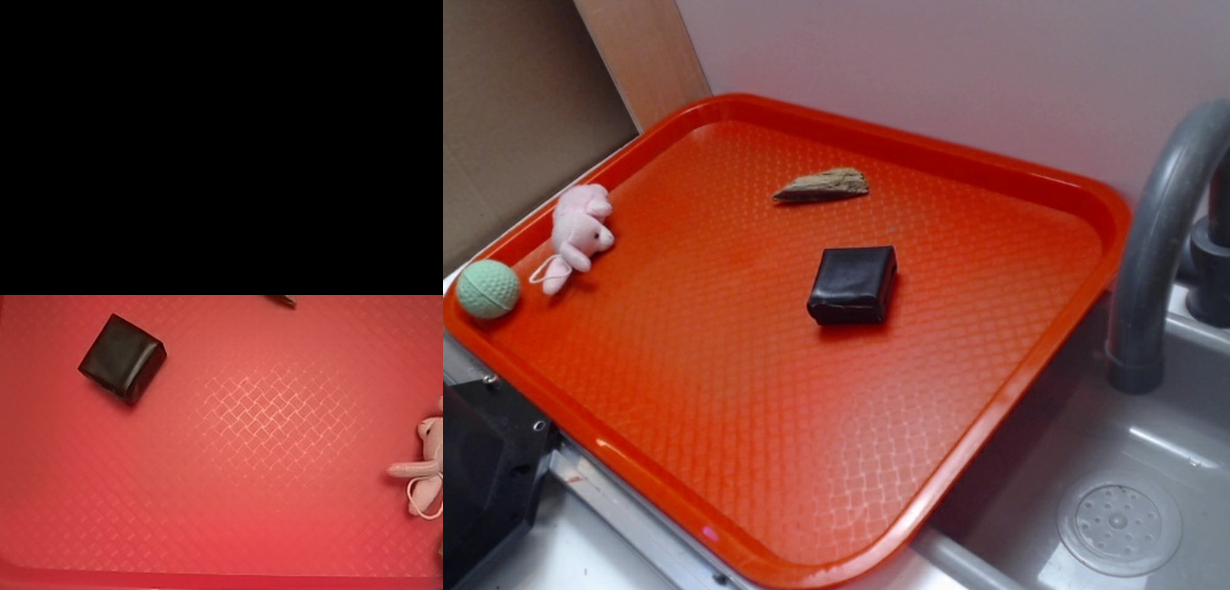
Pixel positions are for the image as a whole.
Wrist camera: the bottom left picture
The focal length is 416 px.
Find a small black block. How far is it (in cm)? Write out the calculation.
Pixel: (124, 359)
Opposite edges: (94, 340), (152, 378)
Size in the image = sqrt((152 - 94)**2 + (378 - 340)**2) = 69 px
Real size ~ 4.6 cm
Distance from the camera = focal length * real size / size in the image = 416 * 4.6 / 69 = 27.7 cm
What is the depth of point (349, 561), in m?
0.287
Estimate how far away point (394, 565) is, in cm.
28.7
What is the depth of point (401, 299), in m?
0.300
